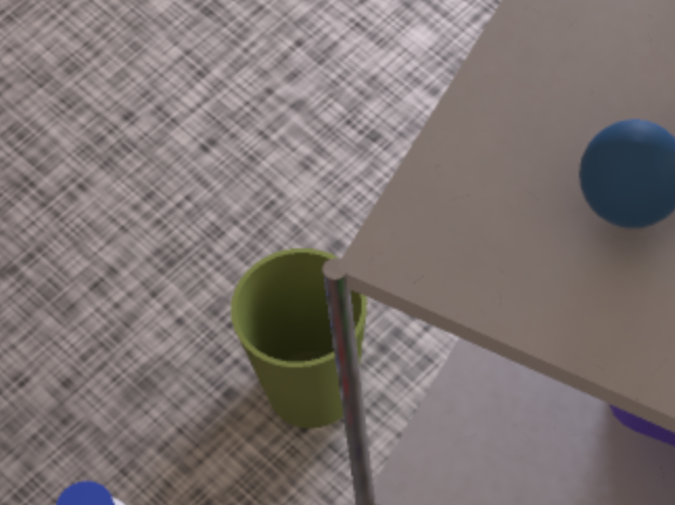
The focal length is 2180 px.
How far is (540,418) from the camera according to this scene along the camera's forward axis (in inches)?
39.32

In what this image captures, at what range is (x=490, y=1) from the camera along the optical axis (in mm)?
1393

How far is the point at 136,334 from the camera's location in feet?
4.215

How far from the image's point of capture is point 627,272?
79.8 cm

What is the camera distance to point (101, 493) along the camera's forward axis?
112.4cm

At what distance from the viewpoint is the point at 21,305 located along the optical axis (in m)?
1.300
